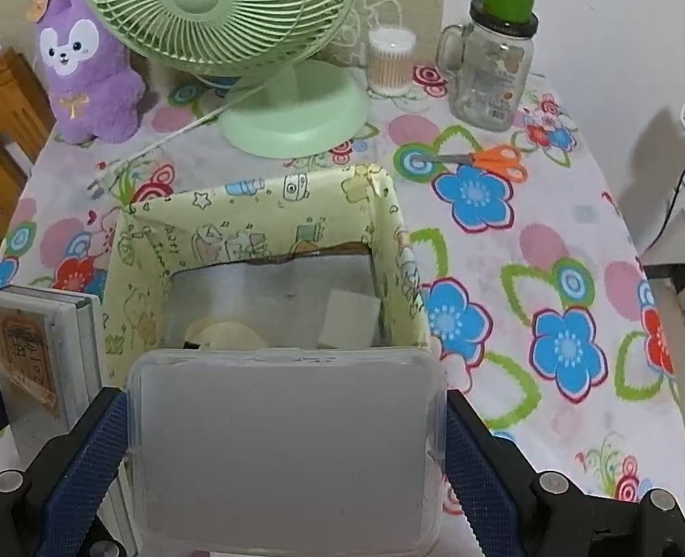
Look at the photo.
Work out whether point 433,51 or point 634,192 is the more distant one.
Point 634,192.
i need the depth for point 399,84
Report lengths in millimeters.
473 mm.
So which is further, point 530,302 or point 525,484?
Point 530,302.
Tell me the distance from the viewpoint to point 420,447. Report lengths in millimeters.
102 mm.
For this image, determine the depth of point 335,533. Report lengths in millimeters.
96 mm.
